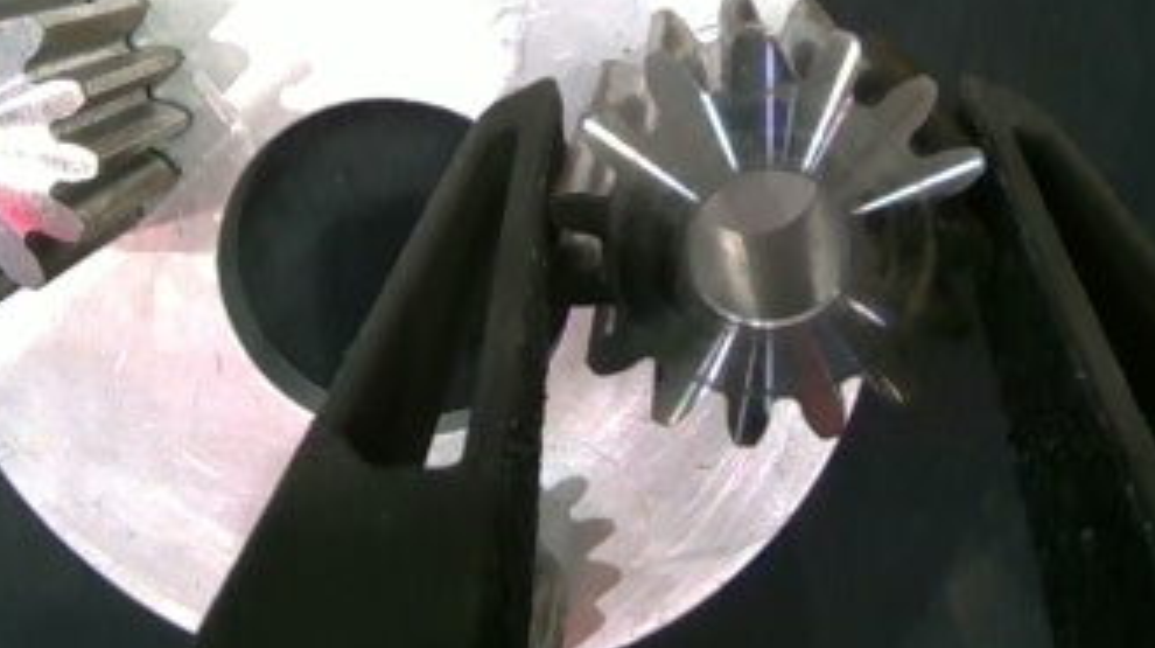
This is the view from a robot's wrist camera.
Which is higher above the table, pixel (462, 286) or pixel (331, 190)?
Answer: pixel (462, 286)
